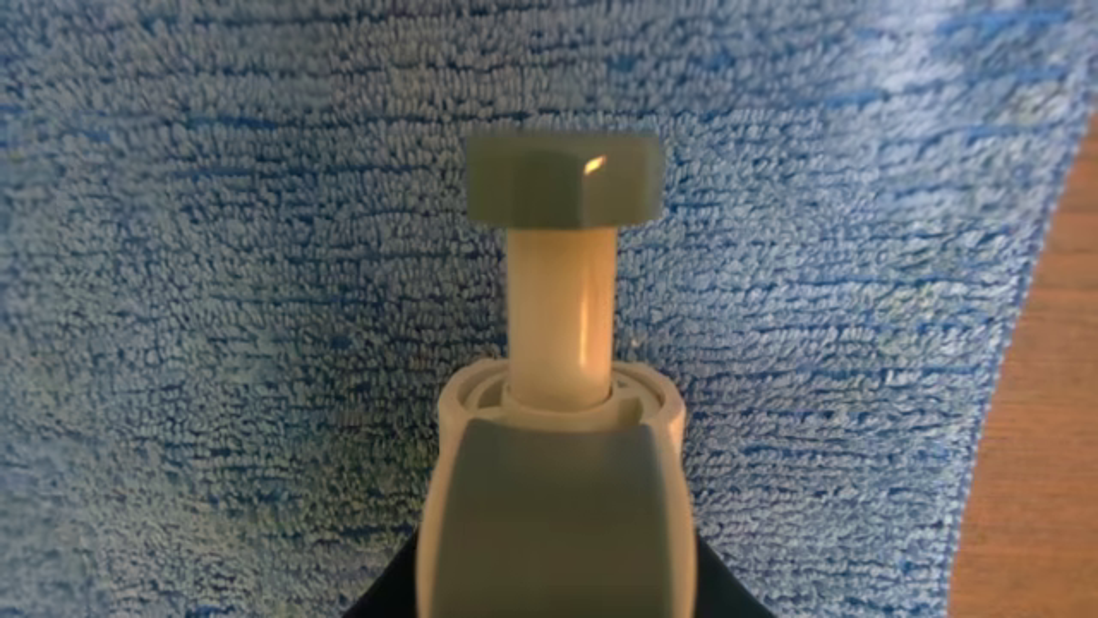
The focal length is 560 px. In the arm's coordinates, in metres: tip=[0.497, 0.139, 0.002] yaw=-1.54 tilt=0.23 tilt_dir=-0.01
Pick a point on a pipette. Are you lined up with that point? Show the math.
Pipette: at (558, 491)
Spot straight below the gripper: (539, 508)
Error right in the picture ≈ 0.004 m
Error up in the picture ≈ 0.021 m
Picture right, in the arm's axes = (cos(yaw), sin(yaw)) = (cos(-1.54), sin(-1.54)) = (0.031, -1.000)
Picture up, in the arm's axes = (-sin(yaw), cos(yaw)) = (1.000, 0.031)
Move = error right * picture right + error up * picture up = 0.004 * (0.031, -1.000) + 0.021 * (1.000, 0.031) = (0.021, -0.003) m
New position = tip + move = (0.497, 0.139) + (0.021, -0.003) = (0.518, 0.136) m
Distance to move = sqrt(0.021^2 + (-0.003)^2) = 0.021 m
Lined up (within 0.02 m)? 0.021 >= 0.02, so no
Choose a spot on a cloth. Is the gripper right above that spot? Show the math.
Cloth: at (208, 258)
Spot straight below the gripper: (539, 508)
Error right in the picture ≈ -0.055 m
Error up in the picture ≈ 0.045 m
Picture right, in the arm's axes = (cos(yaw), sin(yaw)) = (cos(-1.54), sin(-1.54)) = (0.031, -1.000)
Picture up, in the arm's axes = (-sin(yaw), cos(yaw)) = (1.000, 0.031)
Move = error right * picture right + error up * picture up = -0.055 * (0.031, -1.000) + 0.045 * (1.000, 0.031) = (0.043, 0.056) m
New position = tip + move = (0.497, 0.139) + (0.043, 0.056) = (0.540, 0.195) m
Distance to move = sqrt(0.043^2 + 0.056^2) = 0.071 m
Lined up (within 0.02 m)? 0.071 >= 0.02, so no
